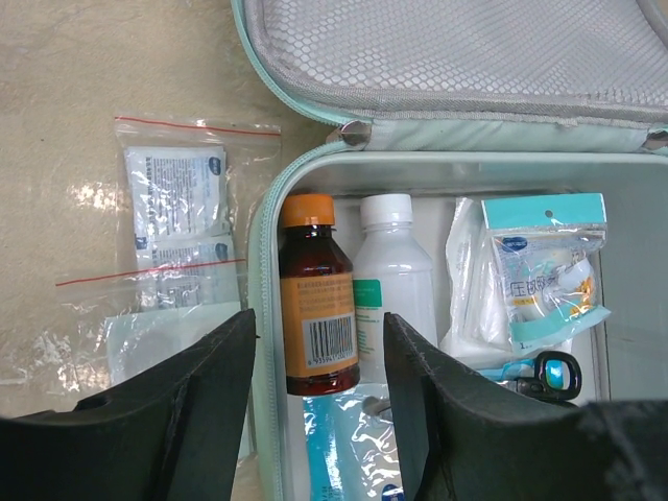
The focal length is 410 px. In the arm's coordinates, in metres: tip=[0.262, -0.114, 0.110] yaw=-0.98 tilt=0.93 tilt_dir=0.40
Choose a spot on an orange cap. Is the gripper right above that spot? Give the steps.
Orange cap: pixel (303, 209)
Where the gripper would land: (297, 311)
Error right in the image ≈ 0.004 m
Error up in the image ≈ 0.050 m
Image right, in the arm's axes = (cos(yaw), sin(yaw)) = (cos(-0.98), sin(-0.98)) = (0.557, -0.830)
Image up, in the arm's axes = (-sin(yaw), cos(yaw)) = (0.830, 0.557)
Move = error right × image right + error up × image up = 0.004 × (0.557, -0.830) + 0.050 × (0.830, 0.557) = (0.044, 0.025) m
New position = tip + move = (0.262, -0.114) + (0.044, 0.025) = (0.306, -0.089) m
Distance to move = √(0.044² + 0.025²) = 0.051 m
Lined up (within 0.02 m)? 0.051 ≥ 0.02, so no
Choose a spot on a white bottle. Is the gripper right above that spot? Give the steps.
White bottle: pixel (392, 266)
Where the gripper would land: (297, 311)
Error right in the image ≈ 0.050 m
Error up in the image ≈ 0.022 m
Image right, in the arm's axes = (cos(yaw), sin(yaw)) = (cos(-0.98), sin(-0.98)) = (0.557, -0.830)
Image up, in the arm's axes = (-sin(yaw), cos(yaw)) = (0.830, 0.557)
Move = error right × image right + error up × image up = 0.050 × (0.557, -0.830) + 0.022 × (0.830, 0.557) = (0.046, -0.029) m
New position = tip + move = (0.262, -0.114) + (0.046, -0.029) = (0.308, -0.143) m
Distance to move = √(0.046² + (-0.029)²) = 0.054 m
Lined up (within 0.02 m)? 0.054 ≥ 0.02, so no
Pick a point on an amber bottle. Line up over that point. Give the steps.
Amber bottle: pixel (316, 270)
Where the gripper would land: (297, 311)
Error right in the image ≈ 0.009 m
Error up in the image ≈ 0.019 m
Image right, in the arm's axes = (cos(yaw), sin(yaw)) = (cos(-0.98), sin(-0.98)) = (0.557, -0.830)
Image up, in the arm's axes = (-sin(yaw), cos(yaw)) = (0.830, 0.557)
Move = error right × image right + error up × image up = 0.009 × (0.557, -0.830) + 0.019 × (0.830, 0.557) = (0.021, 0.003) m
New position = tip + move = (0.262, -0.114) + (0.021, 0.003) = (0.283, -0.111) m
Distance to move = √(0.021² + 0.003²) = 0.021 m
Lined up to begin with (within 0.02 m)? 0.021 ≥ 0.02, so no
